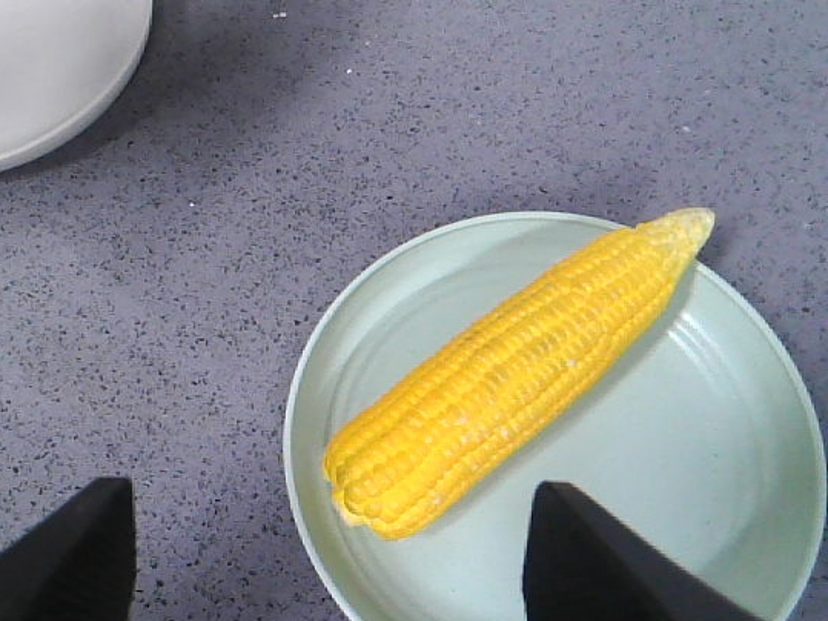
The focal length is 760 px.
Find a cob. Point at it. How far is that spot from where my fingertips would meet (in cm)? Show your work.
Where the fingertips would meet: at (338, 534), depth: about 12.0 cm
Cob: at (406, 460), depth: about 25.2 cm
Forward = object depth - fingertip depth = 25.2 - 12.0 = 13.2 cm
Right of the fingertips: about 2.3 cm
Down from the fingertips: about 0.9 cm
Straight-line distance = sqrt(forward^2 + right^2 + down^2) = sqrt(13.2^2 + 2.3^2 + 0.9^2) = 13.4 cm
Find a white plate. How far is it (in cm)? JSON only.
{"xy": [696, 441], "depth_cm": 29.2}
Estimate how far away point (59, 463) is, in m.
0.323
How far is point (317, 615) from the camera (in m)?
0.287
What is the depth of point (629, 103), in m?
0.367
